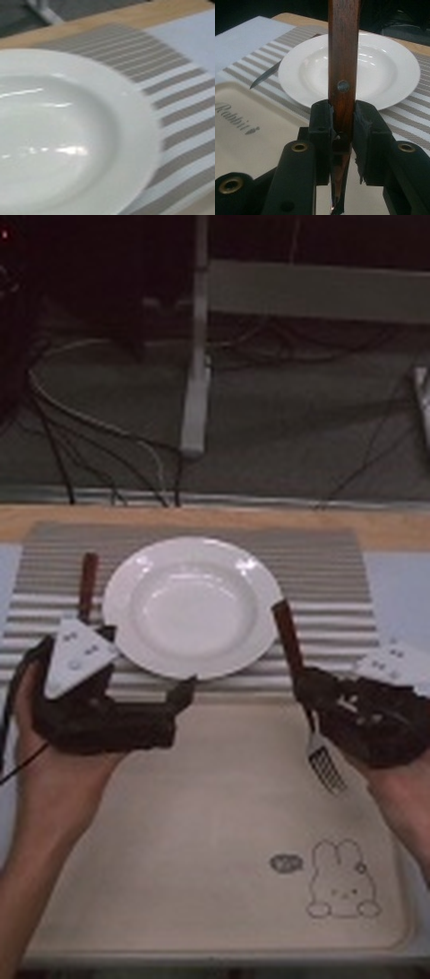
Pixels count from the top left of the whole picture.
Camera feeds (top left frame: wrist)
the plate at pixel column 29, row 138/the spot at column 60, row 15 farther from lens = spot at column 60, row 15
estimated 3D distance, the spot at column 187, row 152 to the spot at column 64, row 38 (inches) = 9.7
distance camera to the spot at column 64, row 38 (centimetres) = 50.0
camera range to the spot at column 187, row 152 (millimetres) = 326
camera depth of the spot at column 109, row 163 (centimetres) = 28.4
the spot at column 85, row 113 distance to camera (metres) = 0.336
